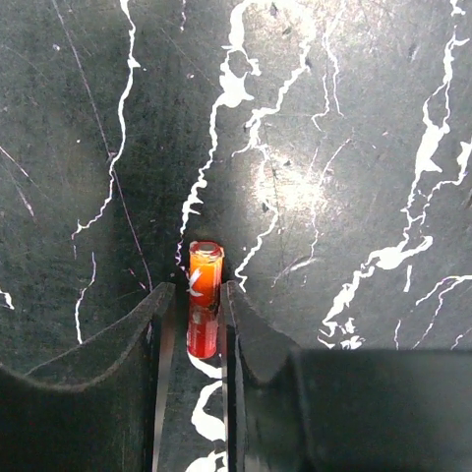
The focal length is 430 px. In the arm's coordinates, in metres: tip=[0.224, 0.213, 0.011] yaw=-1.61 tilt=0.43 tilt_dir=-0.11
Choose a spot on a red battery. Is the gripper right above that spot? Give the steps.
Red battery: pixel (206, 251)
Where the gripper would land: (194, 290)
Error right in the image ≈ 0.004 m
Error up in the image ≈ 0.016 m
Image right, in the arm's axes = (cos(yaw), sin(yaw)) = (cos(-1.61), sin(-1.61)) = (-0.039, -0.999)
Image up, in the arm's axes = (-sin(yaw), cos(yaw)) = (0.999, -0.039)
Move = error right · image right + error up · image up = 0.004 · (-0.039, -0.999) + 0.016 · (0.999, -0.039) = (0.016, -0.005) m
New position = tip + move = (0.224, 0.213) + (0.016, -0.005) = (0.240, 0.208) m
Distance to move = √(0.016² + (-0.005)²) = 0.017 m
Lined up (within 0.02 m)? 0.017 < 0.02, so yes
